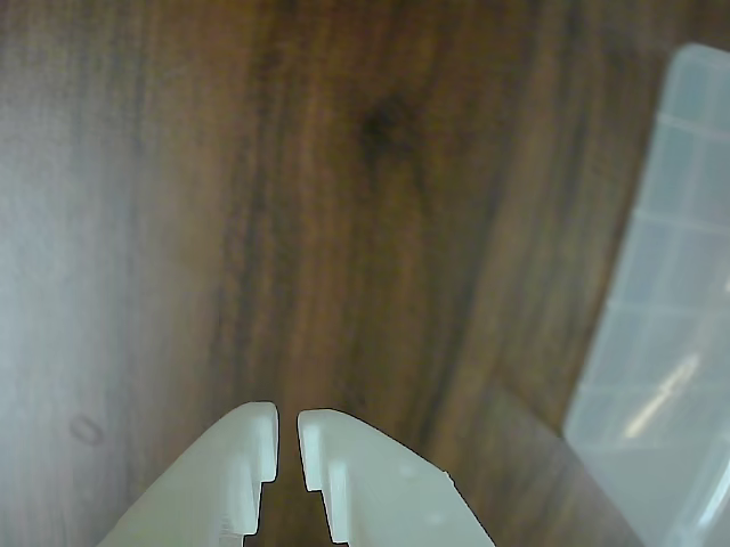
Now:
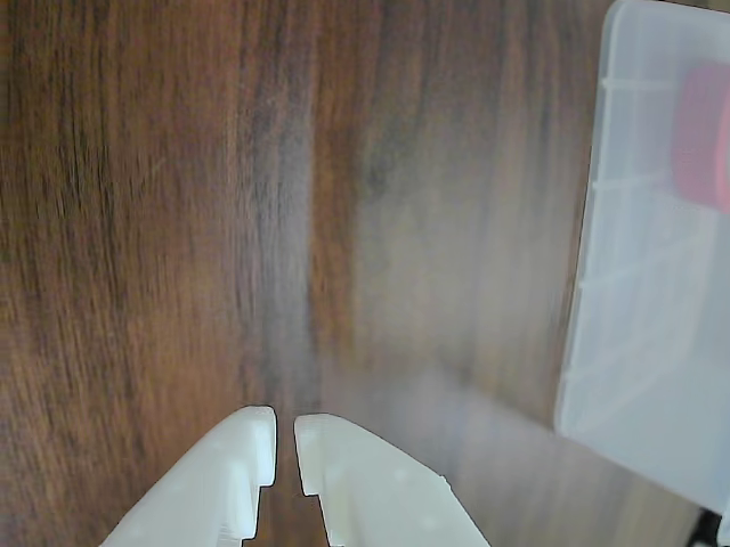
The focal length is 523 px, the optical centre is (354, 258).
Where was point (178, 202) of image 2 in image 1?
[197, 102]
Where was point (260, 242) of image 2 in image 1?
[258, 151]
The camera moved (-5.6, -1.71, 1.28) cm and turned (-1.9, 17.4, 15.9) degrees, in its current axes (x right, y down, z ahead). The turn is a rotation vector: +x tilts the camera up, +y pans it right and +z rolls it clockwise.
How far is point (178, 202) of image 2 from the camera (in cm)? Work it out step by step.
Match in image 1: (197, 102)
Lens distortion: too large to triangulate
Depth ≈ 9.9 cm
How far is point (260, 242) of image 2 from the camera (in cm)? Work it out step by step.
Match in image 1: (258, 151)
Lens distortion: small
With the camera's turn undone = (258, 151) rotated by (1.9, -17.4, -15.9) degrees = (46, 177)
Disparity in x = 46 − 260 = -214 px
Pixels from centre = 46 − 354 = -308 px
Depth = (focal length × move right − pixels from centre × move ahead) ÷ disparity = (523 × (-5.6) − (-308) × 1.28) ÷ (-214) = (-2928.8 − (-394.24)) ÷ (-214) = -2534.56 ÷ (-214) = 11.8 cm
